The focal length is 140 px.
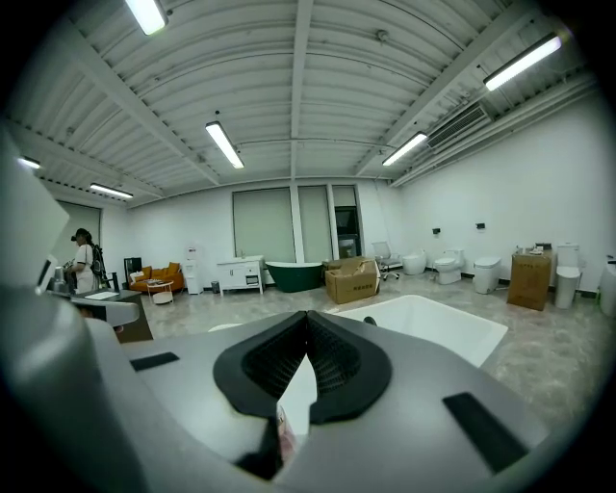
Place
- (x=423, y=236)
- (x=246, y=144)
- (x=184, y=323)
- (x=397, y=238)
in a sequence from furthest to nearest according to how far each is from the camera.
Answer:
(x=397, y=238)
(x=423, y=236)
(x=246, y=144)
(x=184, y=323)

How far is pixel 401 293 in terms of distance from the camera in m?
2.222

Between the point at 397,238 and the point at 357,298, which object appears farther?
the point at 397,238

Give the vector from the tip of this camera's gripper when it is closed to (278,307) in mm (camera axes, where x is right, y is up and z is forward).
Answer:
(-481, -960, 2135)

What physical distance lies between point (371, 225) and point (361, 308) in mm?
3372

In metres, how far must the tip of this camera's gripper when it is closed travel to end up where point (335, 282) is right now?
2.195

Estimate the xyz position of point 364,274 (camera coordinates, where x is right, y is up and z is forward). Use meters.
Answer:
(0.903, -0.479, 2.254)

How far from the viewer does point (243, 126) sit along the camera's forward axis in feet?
5.686

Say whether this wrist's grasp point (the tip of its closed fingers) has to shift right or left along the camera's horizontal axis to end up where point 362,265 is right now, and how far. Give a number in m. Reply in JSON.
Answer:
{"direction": "right", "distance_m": 0.898}

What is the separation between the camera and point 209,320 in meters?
1.790

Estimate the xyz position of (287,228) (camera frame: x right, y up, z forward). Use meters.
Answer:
(-0.545, 0.428, 3.678)

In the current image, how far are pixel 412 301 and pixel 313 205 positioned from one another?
3278 millimetres

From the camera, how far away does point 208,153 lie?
207.0cm

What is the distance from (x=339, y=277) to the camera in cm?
219.2

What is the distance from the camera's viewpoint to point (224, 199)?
3400mm

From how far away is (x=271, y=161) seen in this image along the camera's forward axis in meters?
2.877

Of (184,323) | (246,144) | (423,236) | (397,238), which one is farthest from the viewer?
(397,238)

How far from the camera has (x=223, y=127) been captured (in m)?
1.642

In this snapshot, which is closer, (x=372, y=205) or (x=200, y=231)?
(x=200, y=231)

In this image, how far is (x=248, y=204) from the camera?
356.1 centimetres

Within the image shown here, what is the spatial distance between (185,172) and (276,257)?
301.4 centimetres

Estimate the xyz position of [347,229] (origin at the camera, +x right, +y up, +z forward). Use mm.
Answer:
(1090, 438, 3950)

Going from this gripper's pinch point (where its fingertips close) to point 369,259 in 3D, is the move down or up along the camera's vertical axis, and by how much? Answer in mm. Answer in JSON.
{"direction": "down", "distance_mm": 190}

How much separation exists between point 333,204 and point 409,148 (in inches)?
85.37

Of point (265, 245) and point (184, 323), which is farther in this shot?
point (265, 245)

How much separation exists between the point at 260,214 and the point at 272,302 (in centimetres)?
223.0

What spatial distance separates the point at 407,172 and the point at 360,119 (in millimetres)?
2060
